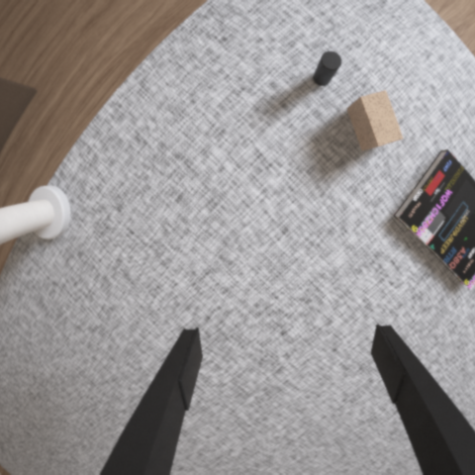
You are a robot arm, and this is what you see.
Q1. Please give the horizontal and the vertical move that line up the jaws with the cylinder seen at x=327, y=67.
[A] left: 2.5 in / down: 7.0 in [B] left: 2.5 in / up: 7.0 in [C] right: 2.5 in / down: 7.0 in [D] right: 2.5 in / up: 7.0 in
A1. D

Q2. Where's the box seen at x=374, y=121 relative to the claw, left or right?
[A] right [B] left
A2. A

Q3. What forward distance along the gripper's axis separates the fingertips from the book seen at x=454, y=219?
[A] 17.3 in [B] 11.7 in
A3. B

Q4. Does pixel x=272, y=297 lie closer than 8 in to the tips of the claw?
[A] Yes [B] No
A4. B

